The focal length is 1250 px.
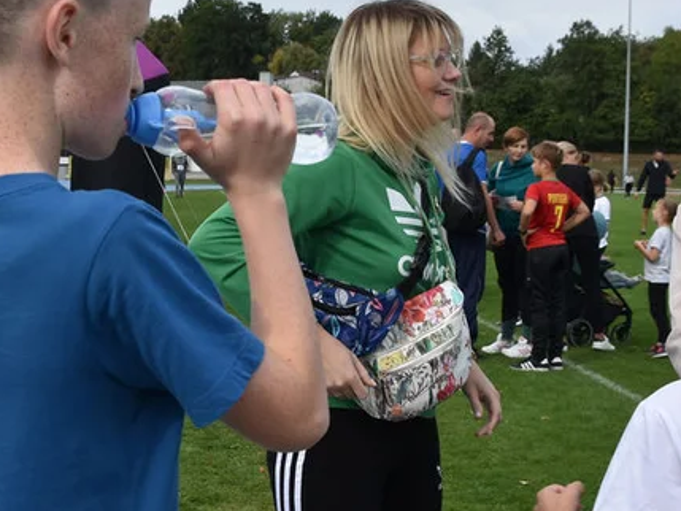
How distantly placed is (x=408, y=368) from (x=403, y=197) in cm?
40

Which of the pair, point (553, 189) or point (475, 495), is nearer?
point (475, 495)

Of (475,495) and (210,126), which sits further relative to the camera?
(475,495)

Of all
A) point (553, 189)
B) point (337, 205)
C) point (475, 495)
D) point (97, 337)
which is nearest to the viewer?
point (97, 337)

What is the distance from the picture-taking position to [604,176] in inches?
560

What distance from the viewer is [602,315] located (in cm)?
1214

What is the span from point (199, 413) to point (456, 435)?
7.01 meters

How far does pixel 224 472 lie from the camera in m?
7.14

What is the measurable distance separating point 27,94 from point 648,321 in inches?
523

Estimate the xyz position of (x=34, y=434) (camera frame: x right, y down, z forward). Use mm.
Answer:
(-326, 190, 1317)

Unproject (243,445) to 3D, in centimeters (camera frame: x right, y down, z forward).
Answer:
(-61, 119, 785)

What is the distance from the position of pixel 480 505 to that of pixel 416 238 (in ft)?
12.8

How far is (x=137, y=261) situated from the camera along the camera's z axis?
129 cm

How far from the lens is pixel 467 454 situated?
7.64 metres

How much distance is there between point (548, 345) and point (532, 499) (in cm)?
432

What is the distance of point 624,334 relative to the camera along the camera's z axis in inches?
503

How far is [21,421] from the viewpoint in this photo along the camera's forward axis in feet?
4.31

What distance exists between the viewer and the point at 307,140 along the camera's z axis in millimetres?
2379

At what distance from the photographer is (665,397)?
204cm

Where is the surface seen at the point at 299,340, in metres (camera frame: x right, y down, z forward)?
(-0.05, 0.09, 1.38)

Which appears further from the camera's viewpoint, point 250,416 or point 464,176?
point 464,176

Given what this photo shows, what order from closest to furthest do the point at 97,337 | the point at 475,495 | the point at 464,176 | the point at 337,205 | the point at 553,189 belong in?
1. the point at 97,337
2. the point at 337,205
3. the point at 475,495
4. the point at 464,176
5. the point at 553,189

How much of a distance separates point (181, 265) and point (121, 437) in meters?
0.21
